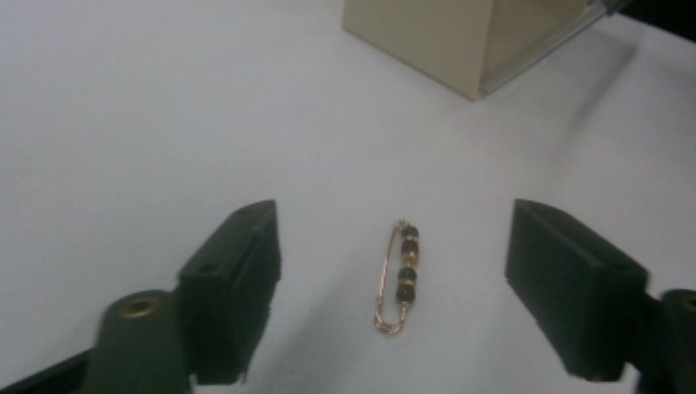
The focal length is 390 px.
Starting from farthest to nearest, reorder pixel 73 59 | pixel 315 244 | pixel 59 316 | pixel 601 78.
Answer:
pixel 601 78
pixel 73 59
pixel 315 244
pixel 59 316

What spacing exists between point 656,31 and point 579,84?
23.5 cm

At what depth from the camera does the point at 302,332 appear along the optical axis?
138mm

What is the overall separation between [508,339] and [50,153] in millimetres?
214

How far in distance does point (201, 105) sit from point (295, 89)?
57 mm

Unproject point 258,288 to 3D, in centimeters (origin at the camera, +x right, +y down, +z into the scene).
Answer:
(-1.9, 2.0, 8.2)

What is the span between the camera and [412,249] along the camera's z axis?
0.545 feet

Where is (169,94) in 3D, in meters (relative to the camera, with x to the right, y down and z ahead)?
(-0.101, -0.058, 0.221)

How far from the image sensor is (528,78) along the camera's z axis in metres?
0.305

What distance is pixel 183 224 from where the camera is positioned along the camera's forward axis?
0.162 metres

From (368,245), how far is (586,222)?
0.403ft

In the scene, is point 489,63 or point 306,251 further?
point 489,63

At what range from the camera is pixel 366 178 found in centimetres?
19.8

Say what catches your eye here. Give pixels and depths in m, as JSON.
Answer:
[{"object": "beaded safety pin", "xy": [402, 279], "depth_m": 0.154}]

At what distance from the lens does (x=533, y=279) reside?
0.087 m

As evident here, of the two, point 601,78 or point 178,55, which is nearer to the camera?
point 178,55

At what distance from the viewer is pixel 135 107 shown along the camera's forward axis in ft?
0.688

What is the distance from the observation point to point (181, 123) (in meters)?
0.206
